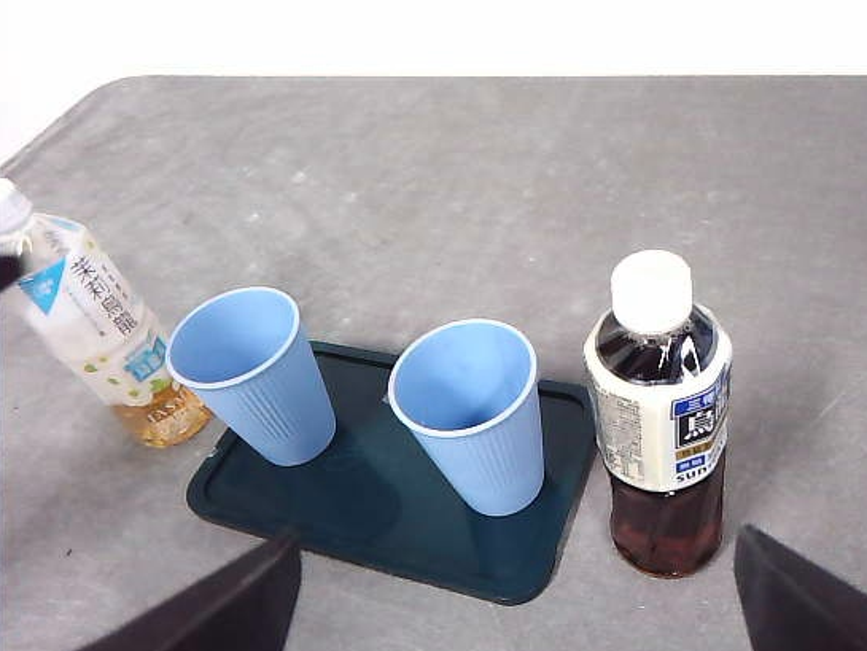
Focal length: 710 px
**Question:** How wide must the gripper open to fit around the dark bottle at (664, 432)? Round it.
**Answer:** ~6 centimeters.

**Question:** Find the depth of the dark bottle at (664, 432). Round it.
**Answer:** ~30 centimeters.

